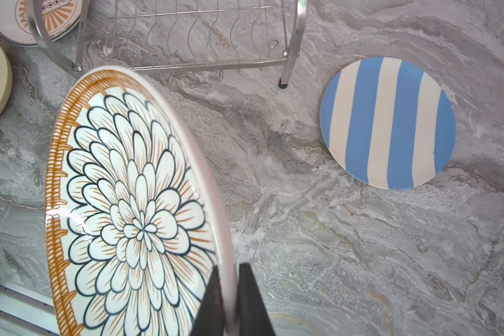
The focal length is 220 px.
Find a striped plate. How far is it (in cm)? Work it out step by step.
Position in the image: (387, 113)
Endpoints: (356, 178), (419, 69)
Span in pixels = sqrt((419 - 356)**2 + (178 - 69)**2) = 126 px
True span ~ 20.4 cm
Distance = focal length * true span / span in pixels = 220 * 20.4 / 126 = 35.6 cm
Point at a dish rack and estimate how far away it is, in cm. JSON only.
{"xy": [198, 16], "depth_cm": 41.5}
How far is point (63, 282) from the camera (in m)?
0.18
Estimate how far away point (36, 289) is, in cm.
34.5
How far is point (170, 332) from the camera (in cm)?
13.1
